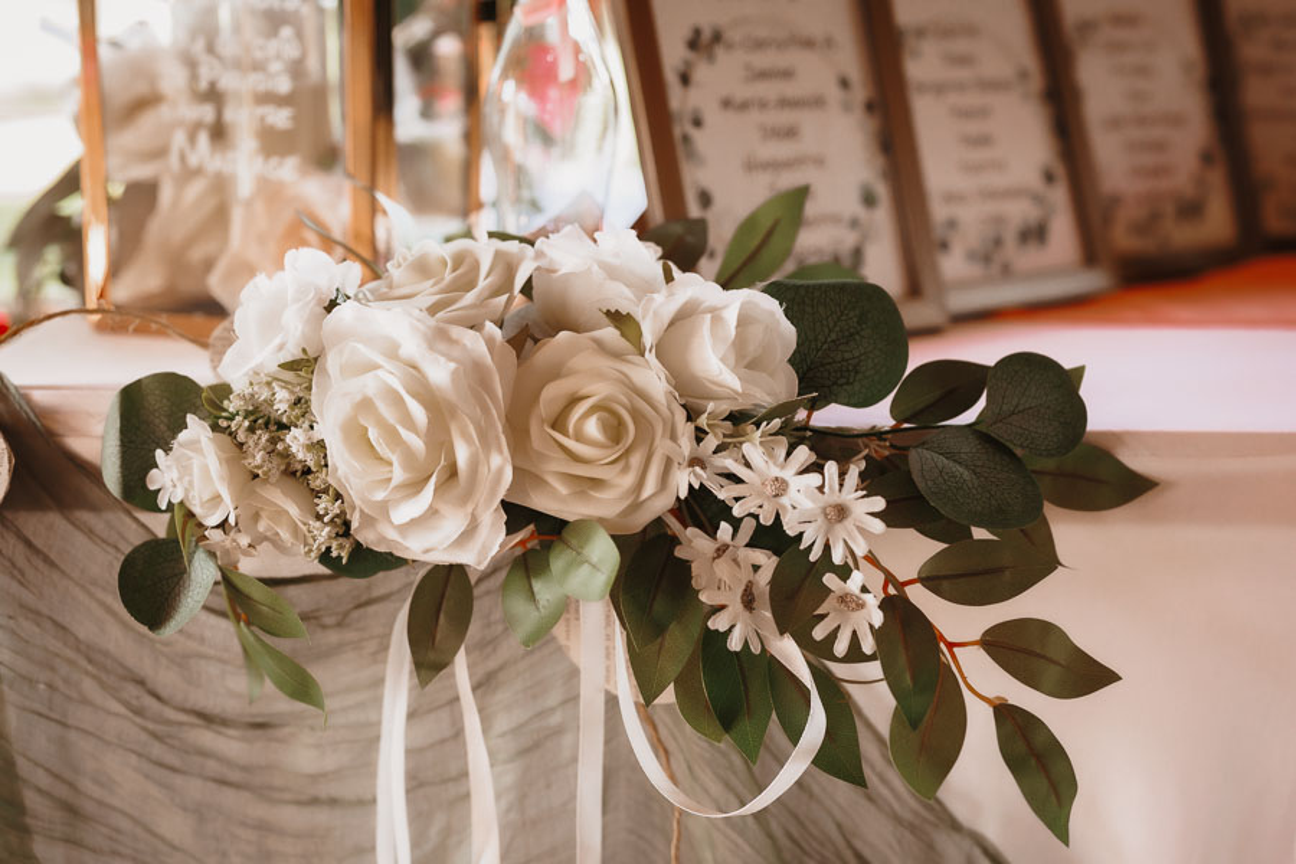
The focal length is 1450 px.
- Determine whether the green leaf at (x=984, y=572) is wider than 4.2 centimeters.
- No
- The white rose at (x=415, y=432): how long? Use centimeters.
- 8.9 centimeters
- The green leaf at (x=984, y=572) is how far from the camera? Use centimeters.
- 54.5 centimeters
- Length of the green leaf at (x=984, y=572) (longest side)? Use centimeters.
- 5.2 centimeters
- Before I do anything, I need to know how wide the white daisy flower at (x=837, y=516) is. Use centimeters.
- 3.0 centimeters
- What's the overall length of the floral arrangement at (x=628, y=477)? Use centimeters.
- 37.2 centimeters
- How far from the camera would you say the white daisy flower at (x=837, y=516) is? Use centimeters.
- 48.9 centimeters
